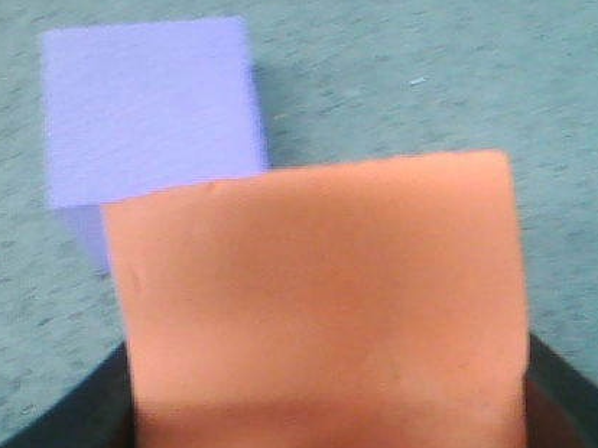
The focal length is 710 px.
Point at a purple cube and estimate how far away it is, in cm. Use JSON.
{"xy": [152, 112], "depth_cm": 20.8}
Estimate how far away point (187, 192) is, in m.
0.094
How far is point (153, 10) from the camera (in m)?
0.293
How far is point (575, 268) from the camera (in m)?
0.260
